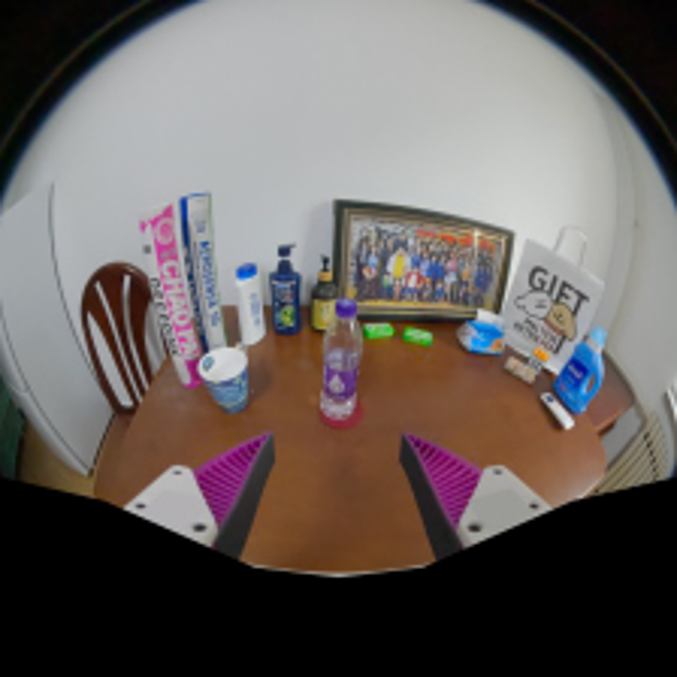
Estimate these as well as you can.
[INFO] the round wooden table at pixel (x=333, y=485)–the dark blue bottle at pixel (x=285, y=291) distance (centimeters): 45
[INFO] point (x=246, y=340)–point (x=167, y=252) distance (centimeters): 33
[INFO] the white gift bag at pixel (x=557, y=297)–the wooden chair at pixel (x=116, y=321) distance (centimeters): 136
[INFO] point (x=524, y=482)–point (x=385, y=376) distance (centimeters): 40
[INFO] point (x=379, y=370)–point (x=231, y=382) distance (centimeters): 34
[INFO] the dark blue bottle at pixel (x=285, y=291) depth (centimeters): 63
